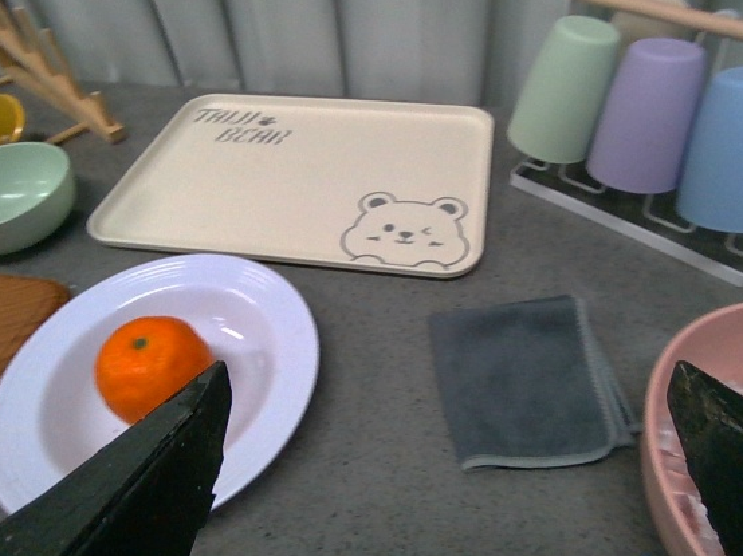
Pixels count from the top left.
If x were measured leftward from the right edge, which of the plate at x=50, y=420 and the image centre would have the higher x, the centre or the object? the object
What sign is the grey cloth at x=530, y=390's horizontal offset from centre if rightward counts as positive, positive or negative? positive
